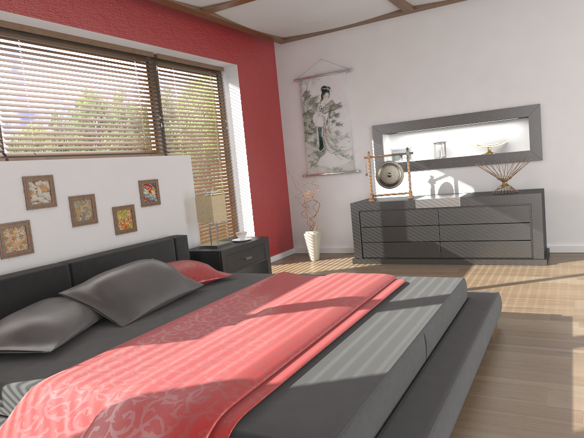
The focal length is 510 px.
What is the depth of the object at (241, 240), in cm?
440.4
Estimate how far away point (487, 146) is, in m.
4.90
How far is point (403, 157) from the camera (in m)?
5.35
